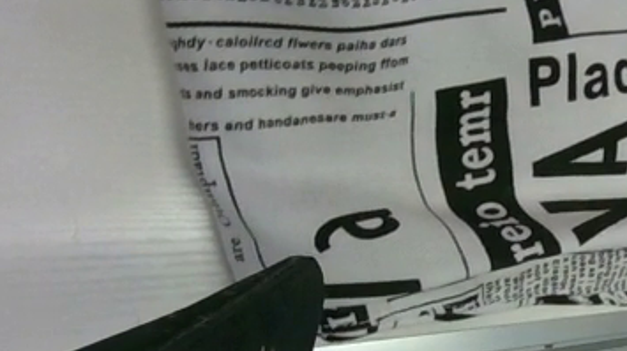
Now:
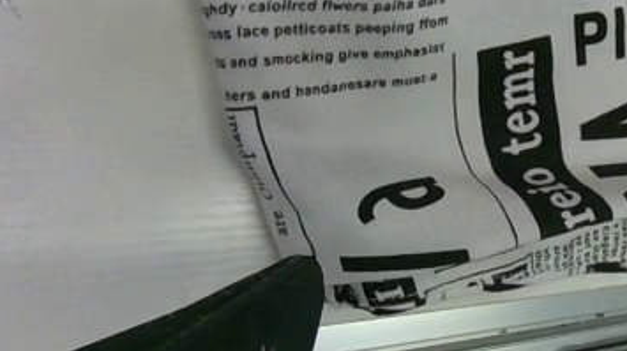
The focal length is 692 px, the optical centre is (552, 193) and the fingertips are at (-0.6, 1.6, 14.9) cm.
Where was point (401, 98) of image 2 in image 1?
[361, 133]
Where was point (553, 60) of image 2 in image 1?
[508, 101]
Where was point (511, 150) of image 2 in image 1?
[465, 185]
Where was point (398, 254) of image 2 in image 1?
[351, 282]
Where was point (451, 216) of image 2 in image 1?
[405, 246]
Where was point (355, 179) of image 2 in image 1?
[313, 208]
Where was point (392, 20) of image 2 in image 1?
[355, 59]
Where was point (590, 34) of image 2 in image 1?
[544, 77]
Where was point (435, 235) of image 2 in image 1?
[388, 265]
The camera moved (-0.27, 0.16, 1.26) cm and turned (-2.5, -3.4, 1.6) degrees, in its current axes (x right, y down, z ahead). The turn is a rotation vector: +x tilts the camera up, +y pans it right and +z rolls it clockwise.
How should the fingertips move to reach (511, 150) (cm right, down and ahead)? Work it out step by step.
In image 1: (465, 185)
Lens distortion: small
With the camera's turn undone = (465, 185) rotated by (2.5, 3.4, -1.6) degrees = (506, 157)
Parallax in y = 157 - 150 = 7 px, too small to triangulate
Depth by eye ≈ 26.6 cm
Right of the camera = (x - centre x) × depth / focal length = (511 - 552) × 26.6 / 692 = -1.6 cm
Down from the camera = (y - centre y) × depth / focal length = (150 - 193) × 26.6 / 692 = -1.7 cm
From the fingertips = (right, down, depth) - fingertips = (-1.6, -1.7, 26.6) - (-0.6, 1.6, 14.9) = (-1.0, -3.3, 11.7) cm
Would the fingertips close on that exact spot? no
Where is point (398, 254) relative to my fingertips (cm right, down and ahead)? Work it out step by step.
In image 1: (351, 282)
Lens distortion: small
With the camera's turn undone = (351, 282) rotated by (2.5, 3.4, -1.6) degrees = (398, 255)
Parallax in y = 255 - 254 = 1 px, too small to triangulate
Depth by eye ≈ 23.2 cm
Right of the camera = (x - centre x) × depth / focal length = (398 - 552) × 23.2 / 692 = -5.2 cm
Down from the camera = (y - centre y) × depth / focal length = (254 - 193) × 23.2 / 692 = 2.0 cm
From the fingertips = (right, down, depth) - fingertips = (-5.2, 2.0, 23.2) - (-0.6, 1.6, 14.9) = (-4.6, 0.4, 8.3) cm
Would the fingertips close on that exact spot? no
